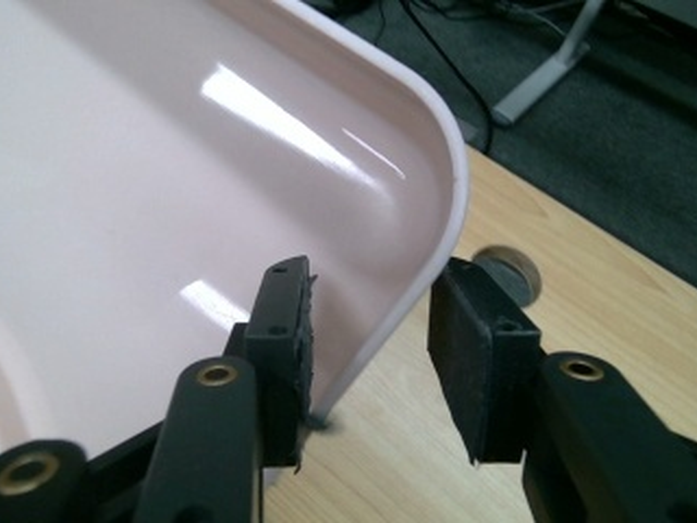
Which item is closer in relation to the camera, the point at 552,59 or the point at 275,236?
the point at 275,236

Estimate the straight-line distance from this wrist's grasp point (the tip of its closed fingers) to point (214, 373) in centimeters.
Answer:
5.2

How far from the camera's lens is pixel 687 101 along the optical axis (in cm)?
143.9

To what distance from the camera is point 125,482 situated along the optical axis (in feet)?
0.20

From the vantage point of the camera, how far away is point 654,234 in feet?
3.85

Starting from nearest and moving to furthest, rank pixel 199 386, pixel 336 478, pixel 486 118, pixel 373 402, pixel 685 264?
1. pixel 199 386
2. pixel 336 478
3. pixel 373 402
4. pixel 685 264
5. pixel 486 118

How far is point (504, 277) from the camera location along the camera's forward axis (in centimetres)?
32.0

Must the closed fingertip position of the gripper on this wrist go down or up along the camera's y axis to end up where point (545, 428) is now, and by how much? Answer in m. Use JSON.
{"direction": "down", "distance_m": 0.017}

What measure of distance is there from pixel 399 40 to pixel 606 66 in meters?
0.65

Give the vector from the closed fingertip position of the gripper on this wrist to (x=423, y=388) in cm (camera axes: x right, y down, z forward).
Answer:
(3.8, 6.7, 16.2)

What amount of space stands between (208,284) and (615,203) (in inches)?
50.55

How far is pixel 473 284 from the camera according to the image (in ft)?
0.28

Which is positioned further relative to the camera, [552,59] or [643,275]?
[552,59]

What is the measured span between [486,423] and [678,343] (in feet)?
0.99

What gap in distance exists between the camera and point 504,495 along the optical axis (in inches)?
9.86

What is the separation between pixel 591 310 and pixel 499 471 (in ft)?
0.41

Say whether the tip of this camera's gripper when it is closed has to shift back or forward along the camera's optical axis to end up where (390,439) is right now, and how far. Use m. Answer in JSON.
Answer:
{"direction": "forward", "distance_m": 0.146}

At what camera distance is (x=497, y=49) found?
1.49m

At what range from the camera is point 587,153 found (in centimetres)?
129.0

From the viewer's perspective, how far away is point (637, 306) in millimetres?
318

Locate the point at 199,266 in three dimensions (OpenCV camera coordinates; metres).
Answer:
(-0.051, 0.002, 0.159)

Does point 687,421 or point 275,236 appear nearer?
point 275,236

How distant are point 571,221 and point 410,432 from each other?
0.20m

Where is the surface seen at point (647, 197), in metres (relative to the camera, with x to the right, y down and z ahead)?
(0.766, -0.165, 1.231)

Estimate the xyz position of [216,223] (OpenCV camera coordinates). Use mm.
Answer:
(-45, -13, 160)

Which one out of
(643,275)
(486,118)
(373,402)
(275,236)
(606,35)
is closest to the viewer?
(275,236)

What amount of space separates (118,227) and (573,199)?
123.2 centimetres
